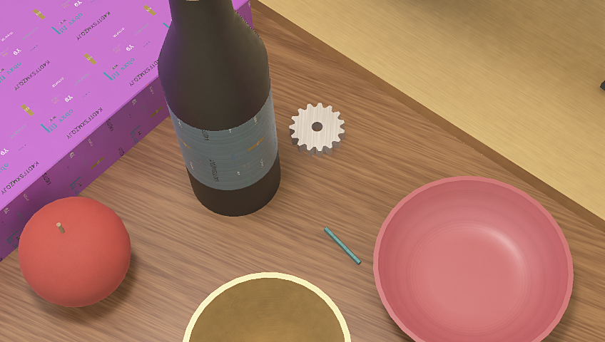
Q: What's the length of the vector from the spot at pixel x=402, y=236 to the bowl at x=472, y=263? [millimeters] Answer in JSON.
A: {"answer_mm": 47}
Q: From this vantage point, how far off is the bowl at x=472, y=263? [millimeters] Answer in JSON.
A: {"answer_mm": 633}
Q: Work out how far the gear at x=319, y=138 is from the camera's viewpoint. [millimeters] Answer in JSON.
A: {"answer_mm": 670}
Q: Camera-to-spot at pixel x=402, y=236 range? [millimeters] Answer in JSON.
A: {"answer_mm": 633}
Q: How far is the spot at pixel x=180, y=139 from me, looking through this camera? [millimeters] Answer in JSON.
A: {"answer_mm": 587}
